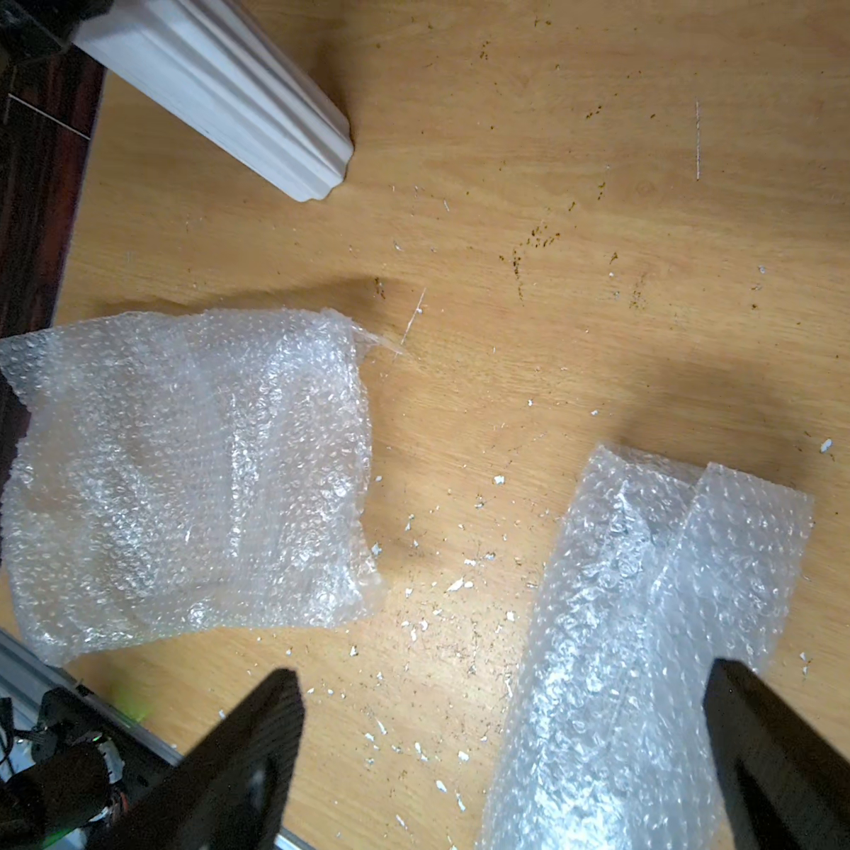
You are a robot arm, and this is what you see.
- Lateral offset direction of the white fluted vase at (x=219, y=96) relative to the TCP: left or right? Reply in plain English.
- From what I can see, left.
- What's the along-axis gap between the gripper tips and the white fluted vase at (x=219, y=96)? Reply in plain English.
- Still 295 mm.
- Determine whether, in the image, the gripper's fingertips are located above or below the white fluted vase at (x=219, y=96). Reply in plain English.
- In the image, the gripper's fingertips are below the white fluted vase at (x=219, y=96).
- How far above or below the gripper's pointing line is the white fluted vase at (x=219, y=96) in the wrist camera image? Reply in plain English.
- Estimate: 126 mm up.
